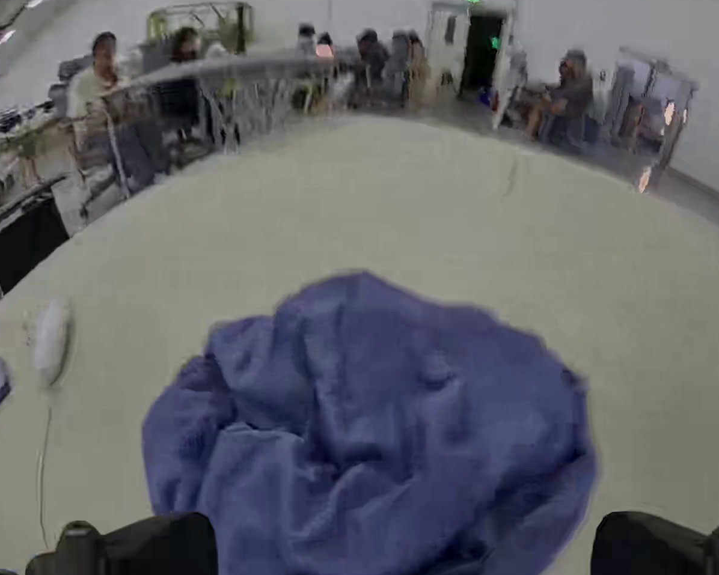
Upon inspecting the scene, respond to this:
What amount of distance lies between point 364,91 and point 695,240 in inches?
174.42

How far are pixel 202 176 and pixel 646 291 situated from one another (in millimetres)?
779

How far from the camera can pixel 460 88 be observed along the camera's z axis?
18.789 ft

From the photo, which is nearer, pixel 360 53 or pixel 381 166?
pixel 381 166

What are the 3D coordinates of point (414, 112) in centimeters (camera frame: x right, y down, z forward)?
(63.6, -227.2, 406.3)

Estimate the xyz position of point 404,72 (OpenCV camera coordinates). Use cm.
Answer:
(50.1, -291.0, 405.7)

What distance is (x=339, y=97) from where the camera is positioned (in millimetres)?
4202

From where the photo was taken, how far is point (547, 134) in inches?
141.55

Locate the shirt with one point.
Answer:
(367, 480)

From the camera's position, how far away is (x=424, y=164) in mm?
654

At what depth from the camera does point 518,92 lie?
3.613 m

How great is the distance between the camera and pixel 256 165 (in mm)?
656

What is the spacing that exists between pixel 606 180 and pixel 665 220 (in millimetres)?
219

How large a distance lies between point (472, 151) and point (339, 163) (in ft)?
1.137

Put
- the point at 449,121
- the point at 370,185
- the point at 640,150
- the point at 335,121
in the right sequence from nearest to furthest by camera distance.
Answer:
the point at 370,185
the point at 335,121
the point at 449,121
the point at 640,150

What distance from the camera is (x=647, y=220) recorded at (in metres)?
0.570

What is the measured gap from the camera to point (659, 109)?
4266 mm
